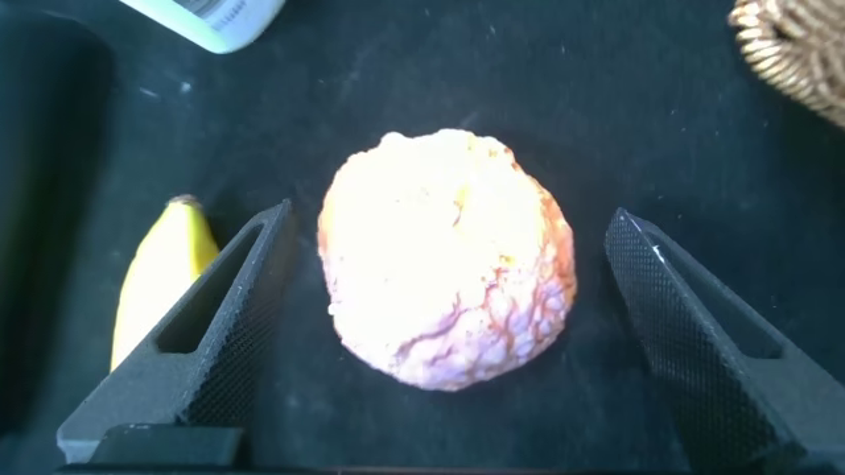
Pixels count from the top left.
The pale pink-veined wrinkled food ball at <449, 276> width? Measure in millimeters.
~67 mm

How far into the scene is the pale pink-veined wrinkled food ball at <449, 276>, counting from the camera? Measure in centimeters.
~9.6 cm

